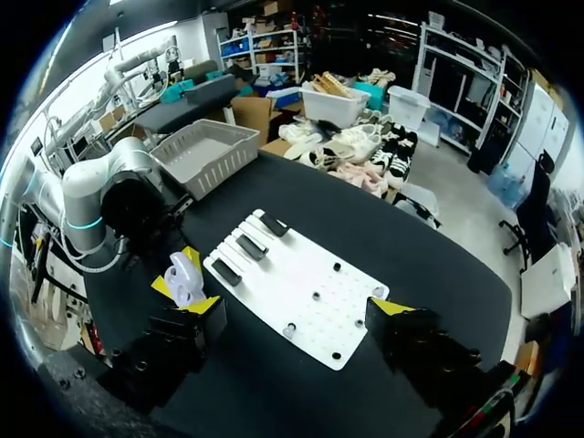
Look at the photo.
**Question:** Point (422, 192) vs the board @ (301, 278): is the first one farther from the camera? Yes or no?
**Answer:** Yes.

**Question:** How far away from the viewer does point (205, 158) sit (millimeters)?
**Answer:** 544 millimeters.

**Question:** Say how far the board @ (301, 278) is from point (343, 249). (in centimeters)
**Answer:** 9.5 centimeters.

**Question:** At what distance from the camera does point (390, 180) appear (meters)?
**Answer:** 0.741 meters.

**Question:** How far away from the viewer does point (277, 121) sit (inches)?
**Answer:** 65.0 inches.

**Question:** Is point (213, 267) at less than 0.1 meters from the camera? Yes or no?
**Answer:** No.

